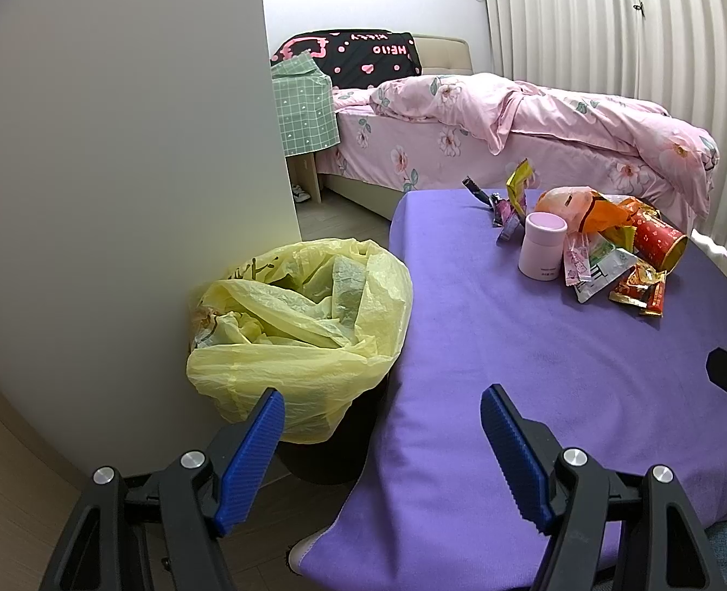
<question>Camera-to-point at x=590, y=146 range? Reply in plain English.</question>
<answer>Close to 23.9 inches.</answer>
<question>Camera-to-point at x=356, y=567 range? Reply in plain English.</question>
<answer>Close to 6.5 inches.</answer>
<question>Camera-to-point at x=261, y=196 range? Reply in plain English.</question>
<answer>Close to 14.7 inches.</answer>
